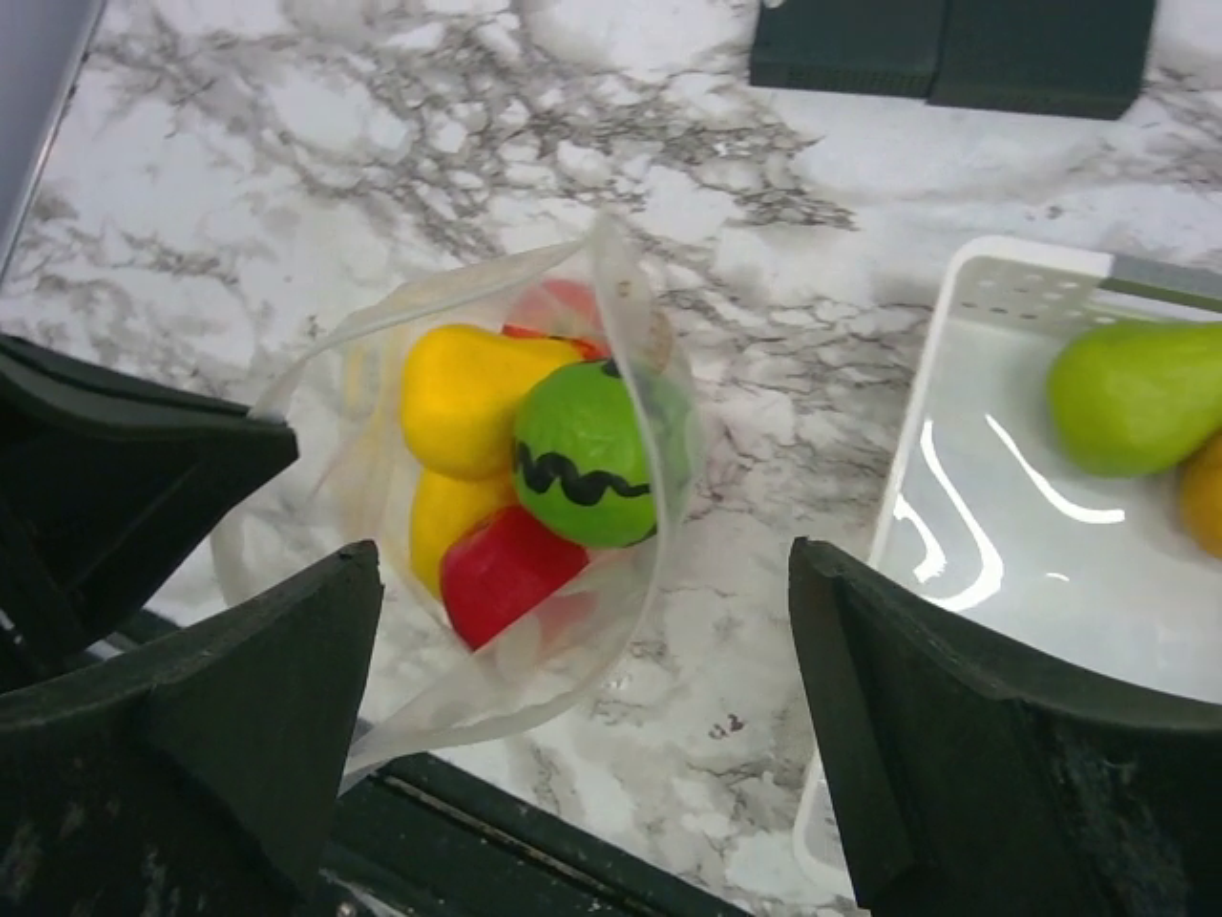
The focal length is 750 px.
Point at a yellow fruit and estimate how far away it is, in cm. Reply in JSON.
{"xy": [468, 377], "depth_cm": 34.0}
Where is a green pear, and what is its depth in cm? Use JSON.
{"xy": [1135, 386], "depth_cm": 32.5}
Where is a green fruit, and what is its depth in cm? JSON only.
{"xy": [579, 449], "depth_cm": 28.6}
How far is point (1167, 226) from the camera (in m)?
0.389
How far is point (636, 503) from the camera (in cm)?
29.0
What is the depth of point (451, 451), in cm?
34.2
